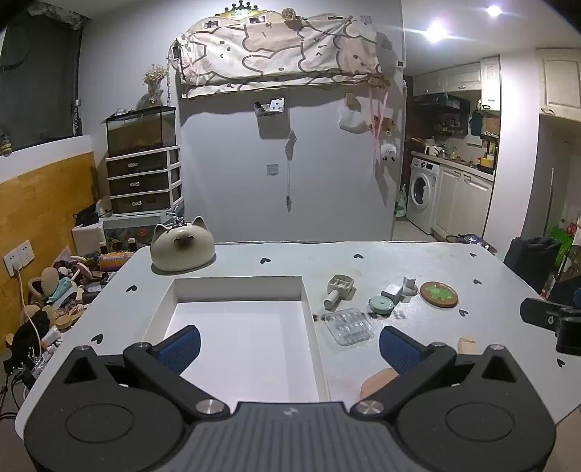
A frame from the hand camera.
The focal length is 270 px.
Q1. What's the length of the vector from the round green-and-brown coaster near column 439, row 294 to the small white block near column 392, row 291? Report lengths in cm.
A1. Approximately 12.4 centimetres.

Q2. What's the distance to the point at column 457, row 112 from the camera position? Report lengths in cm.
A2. 227.7 centimetres or so.

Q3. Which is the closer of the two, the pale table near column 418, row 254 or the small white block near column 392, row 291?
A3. The small white block is closer to the camera.

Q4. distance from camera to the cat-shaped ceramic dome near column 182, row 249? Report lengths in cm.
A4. About 61.3 centimetres.

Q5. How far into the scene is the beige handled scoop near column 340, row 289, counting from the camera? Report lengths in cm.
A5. I'd estimate 54.0 centimetres.

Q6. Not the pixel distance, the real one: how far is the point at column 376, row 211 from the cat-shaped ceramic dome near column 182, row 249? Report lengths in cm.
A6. 105.1 centimetres

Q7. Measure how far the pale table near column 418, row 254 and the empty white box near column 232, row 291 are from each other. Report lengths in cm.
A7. 52.9 centimetres or so.

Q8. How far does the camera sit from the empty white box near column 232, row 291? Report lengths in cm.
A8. 53.1 centimetres or so.

